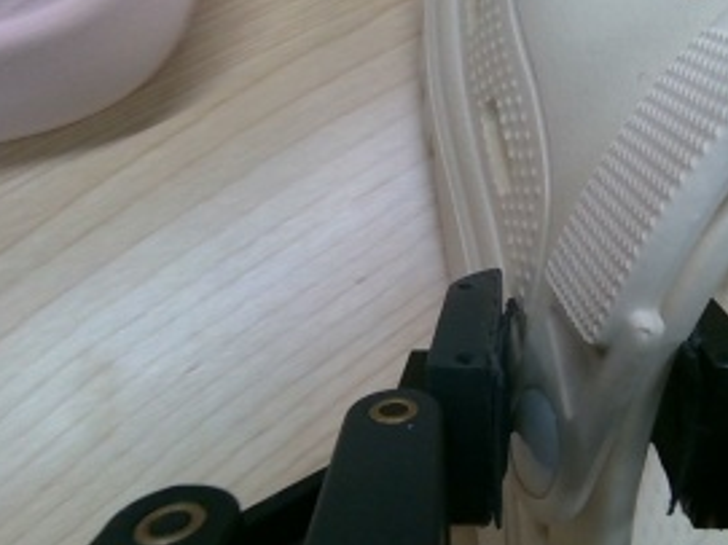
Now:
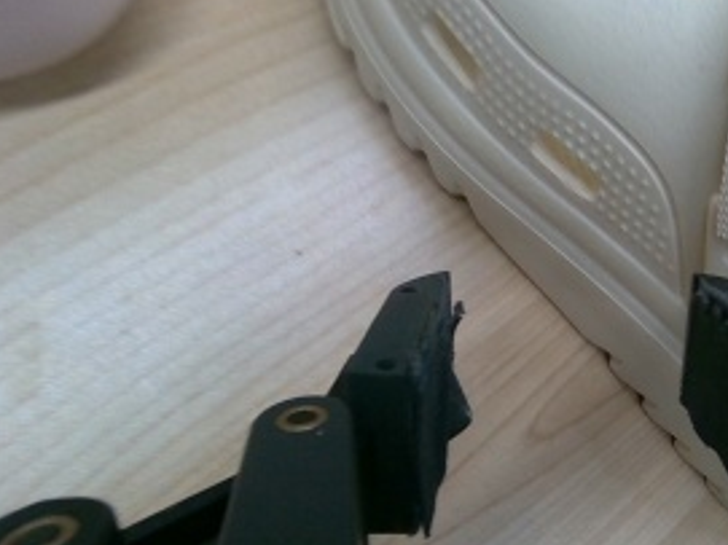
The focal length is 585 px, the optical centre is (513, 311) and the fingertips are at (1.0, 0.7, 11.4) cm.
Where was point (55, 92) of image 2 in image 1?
[121, 128]
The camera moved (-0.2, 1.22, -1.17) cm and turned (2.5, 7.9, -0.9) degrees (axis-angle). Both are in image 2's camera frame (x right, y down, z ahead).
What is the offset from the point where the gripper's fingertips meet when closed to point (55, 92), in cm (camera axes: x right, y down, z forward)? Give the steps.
In image 1: (121, 128)
Lens distortion: small
With the camera's turn undone = (121, 128) rotated by (-2.5, -7.9, 0.9) degrees = (1, 130)
Disparity in x = 1 - 55 = -54 px
Pixels from centre = 1 - 513 = -512 px
Depth = (focal length * move right - pixels from centre * move ahead) / disparity = (585 * (-0.2) - (-512) * (-1.17)) / (-54) = (-117 - 599.04) / (-54) = -716.04 / (-54) = 13.3 cm
Right of the camera = (x - centre x) * depth / focal length = (55 - 513) * 13.3 / 585 = -10.4 cm
Down from the camera = (y - centre y) * depth / focal length = (92 - 311) * 13.3 / 585 = -5.0 cm
From the fingertips = (right, down, depth) - fingertips = (-10.4, -5.0, 13.3) - (1.0, 0.7, 11.4) = (-11.4, -5.7, 1.9) cm
Would the fingertips close on that exact spot? no
